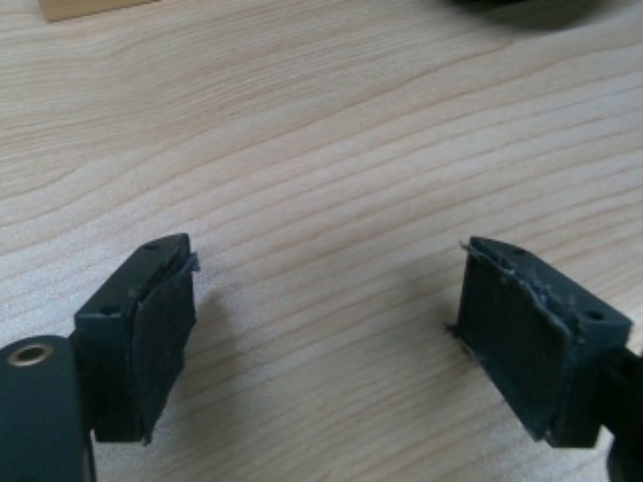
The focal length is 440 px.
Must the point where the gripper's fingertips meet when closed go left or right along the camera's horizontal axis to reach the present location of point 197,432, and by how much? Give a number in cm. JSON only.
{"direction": "left", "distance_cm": 2.8}

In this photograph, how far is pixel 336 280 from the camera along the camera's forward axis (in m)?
0.12

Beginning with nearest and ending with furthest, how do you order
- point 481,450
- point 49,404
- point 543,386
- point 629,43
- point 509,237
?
point 49,404 → point 543,386 → point 481,450 → point 509,237 → point 629,43

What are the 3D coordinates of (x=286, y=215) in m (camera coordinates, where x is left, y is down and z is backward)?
(0.010, -0.007, -0.125)

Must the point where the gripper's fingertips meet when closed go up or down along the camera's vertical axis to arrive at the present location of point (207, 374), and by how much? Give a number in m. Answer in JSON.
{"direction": "down", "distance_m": 0.024}

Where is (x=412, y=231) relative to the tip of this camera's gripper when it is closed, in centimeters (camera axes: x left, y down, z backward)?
(-2.6, -1.0, -1.2)

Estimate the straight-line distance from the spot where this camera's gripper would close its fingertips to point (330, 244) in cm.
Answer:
1.1

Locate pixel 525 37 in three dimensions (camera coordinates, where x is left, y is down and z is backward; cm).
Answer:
(-7.7, -7.8, -17.2)

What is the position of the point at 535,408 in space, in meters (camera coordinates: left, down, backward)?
(-0.035, 0.028, -0.075)

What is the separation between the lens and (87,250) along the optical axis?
0.374 ft

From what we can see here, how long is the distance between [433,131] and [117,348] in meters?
0.12

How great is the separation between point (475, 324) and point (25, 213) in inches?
4.78

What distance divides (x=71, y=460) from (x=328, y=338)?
0.231 ft

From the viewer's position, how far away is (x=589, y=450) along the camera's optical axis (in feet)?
0.29

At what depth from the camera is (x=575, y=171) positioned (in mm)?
142

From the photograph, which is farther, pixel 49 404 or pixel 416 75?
pixel 416 75

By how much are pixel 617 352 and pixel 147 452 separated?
0.299 feet

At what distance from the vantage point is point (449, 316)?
115 millimetres

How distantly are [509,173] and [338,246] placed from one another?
0.197 feet

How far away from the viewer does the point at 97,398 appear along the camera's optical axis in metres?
0.07

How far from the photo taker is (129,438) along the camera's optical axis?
67 millimetres

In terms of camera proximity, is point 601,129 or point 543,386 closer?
point 543,386

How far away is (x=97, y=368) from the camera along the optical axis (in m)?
0.06

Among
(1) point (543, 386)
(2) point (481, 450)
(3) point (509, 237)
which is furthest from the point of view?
(3) point (509, 237)

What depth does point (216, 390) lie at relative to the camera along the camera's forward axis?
0.10 meters

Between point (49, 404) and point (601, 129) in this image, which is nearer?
point (49, 404)

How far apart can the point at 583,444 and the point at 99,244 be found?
0.12 m
